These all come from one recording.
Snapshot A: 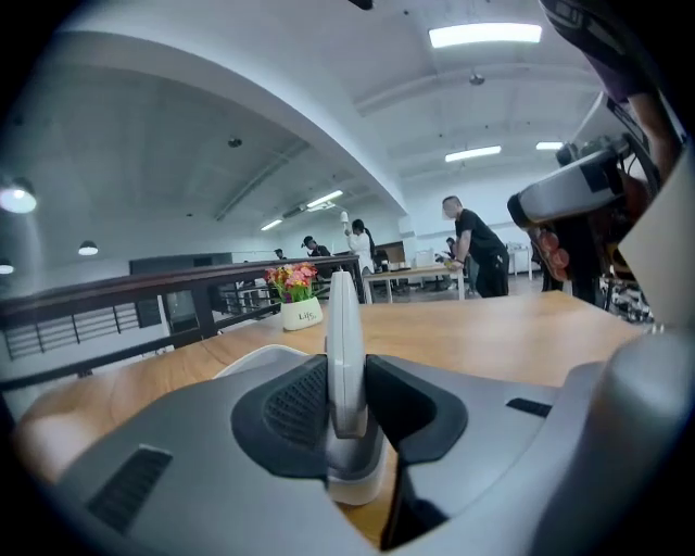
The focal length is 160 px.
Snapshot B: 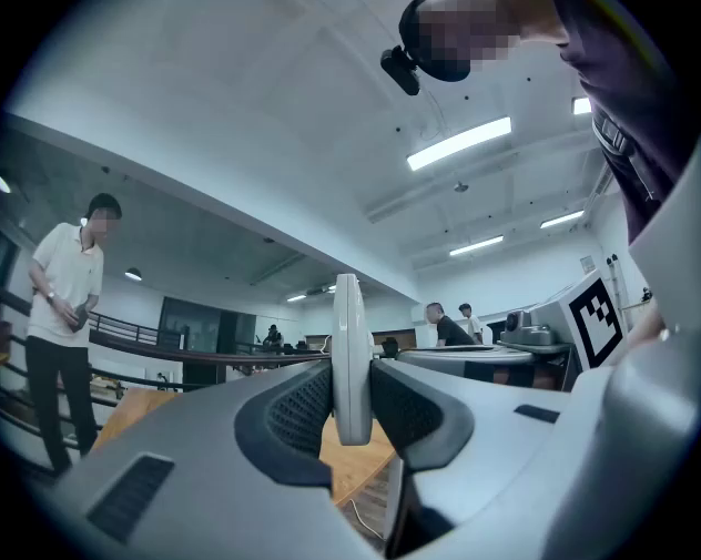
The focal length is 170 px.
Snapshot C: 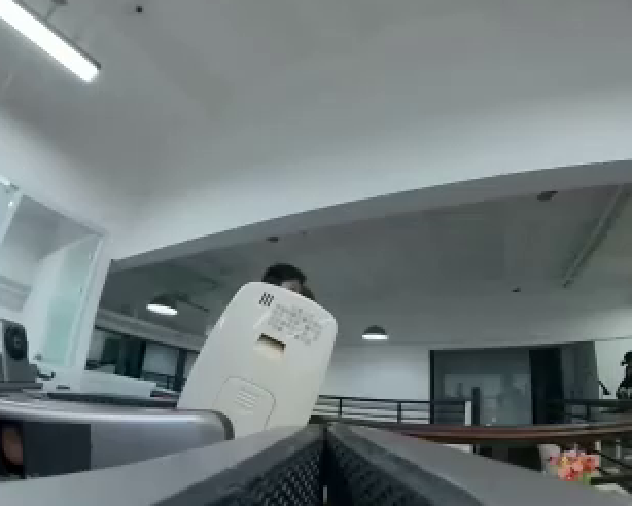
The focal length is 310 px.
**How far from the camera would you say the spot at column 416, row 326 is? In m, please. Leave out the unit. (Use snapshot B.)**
5.22

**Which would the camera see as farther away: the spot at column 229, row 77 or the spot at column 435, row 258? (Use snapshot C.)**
spot at column 435, row 258

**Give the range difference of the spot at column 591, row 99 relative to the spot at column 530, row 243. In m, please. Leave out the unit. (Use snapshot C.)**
-2.84

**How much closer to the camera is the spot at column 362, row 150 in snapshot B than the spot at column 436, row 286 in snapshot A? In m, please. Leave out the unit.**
1.80

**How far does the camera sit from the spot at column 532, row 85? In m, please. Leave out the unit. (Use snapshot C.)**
1.68

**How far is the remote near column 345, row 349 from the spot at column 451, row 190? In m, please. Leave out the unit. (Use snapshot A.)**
5.79

